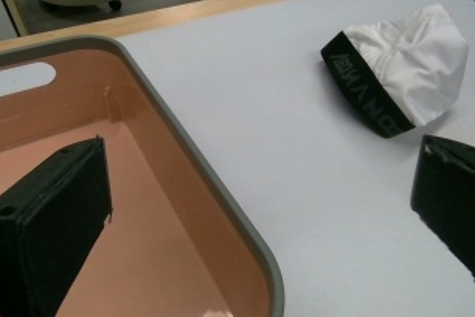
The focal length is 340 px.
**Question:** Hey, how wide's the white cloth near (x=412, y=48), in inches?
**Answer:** 3.4 in

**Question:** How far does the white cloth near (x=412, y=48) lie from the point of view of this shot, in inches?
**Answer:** 12.3 in

